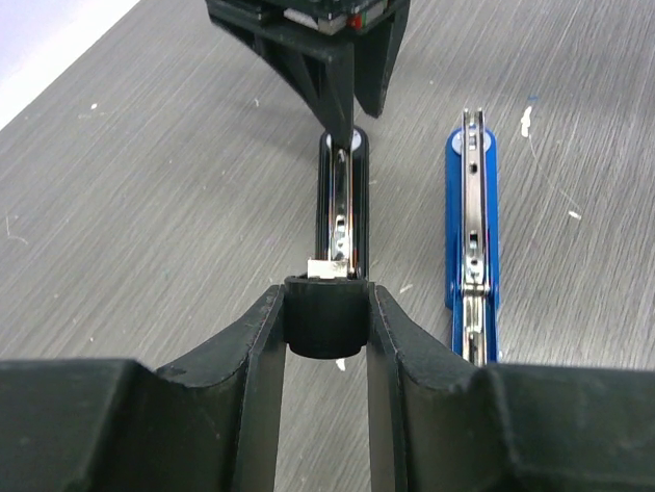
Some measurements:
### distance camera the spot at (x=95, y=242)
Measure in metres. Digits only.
0.362

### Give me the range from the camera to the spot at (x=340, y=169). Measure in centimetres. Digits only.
29.1

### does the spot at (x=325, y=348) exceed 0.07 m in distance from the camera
Yes

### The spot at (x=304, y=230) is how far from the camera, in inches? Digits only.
12.4

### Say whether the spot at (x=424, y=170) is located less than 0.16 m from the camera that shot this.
No

